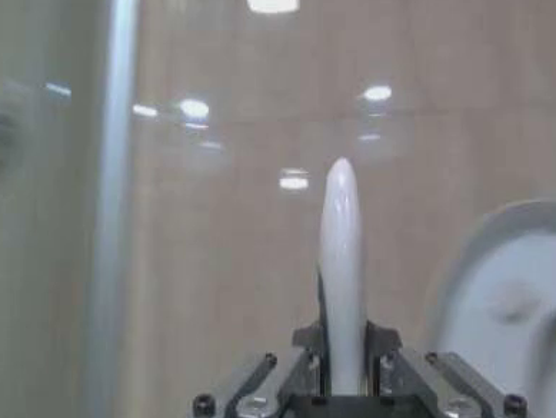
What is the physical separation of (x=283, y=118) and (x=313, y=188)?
0.107 m

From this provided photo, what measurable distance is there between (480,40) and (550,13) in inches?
5.08

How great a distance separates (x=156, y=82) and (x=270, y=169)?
23.2 cm

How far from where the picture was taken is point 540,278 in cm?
45.1

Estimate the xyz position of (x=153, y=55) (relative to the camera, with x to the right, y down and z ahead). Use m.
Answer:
(-0.214, -0.199, 0.829)

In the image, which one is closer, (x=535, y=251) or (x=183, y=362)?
(x=535, y=251)

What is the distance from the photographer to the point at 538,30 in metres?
0.751

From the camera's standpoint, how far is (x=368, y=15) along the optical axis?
796 mm

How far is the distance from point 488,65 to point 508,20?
0.073 meters

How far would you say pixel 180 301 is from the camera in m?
0.713

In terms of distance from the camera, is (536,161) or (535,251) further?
(536,161)

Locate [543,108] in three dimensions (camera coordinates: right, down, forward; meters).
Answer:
(0.434, -0.124, 0.720)

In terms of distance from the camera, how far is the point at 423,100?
75.3 centimetres

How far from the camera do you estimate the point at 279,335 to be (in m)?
0.681

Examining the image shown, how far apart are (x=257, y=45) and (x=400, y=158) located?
0.947ft

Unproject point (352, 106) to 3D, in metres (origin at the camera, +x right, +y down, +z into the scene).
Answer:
(0.123, -0.127, 0.766)

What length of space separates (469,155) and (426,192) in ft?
0.284

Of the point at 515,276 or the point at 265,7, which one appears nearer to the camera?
the point at 515,276

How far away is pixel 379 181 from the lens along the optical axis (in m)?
0.724

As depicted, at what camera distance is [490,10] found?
30.27 inches

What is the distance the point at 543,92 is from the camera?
0.728 m
